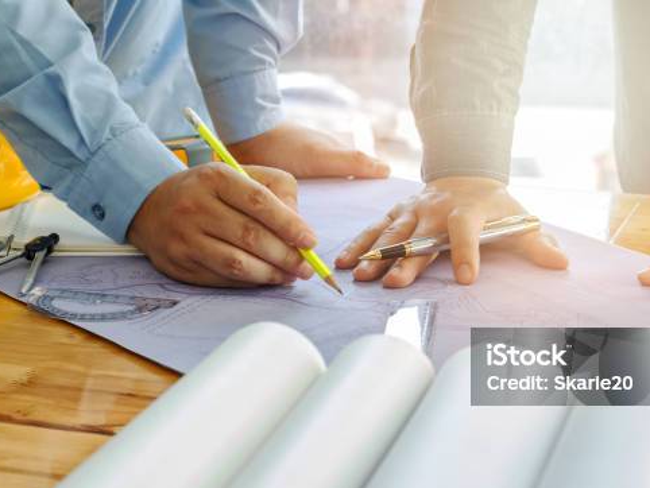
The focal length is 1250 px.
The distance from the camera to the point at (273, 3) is 1188 mm.
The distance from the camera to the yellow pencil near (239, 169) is 894 mm.
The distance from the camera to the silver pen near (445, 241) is 869 mm.
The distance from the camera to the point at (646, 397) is 589 mm.
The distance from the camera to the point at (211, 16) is 1157 mm.
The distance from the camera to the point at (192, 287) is 826 mm.
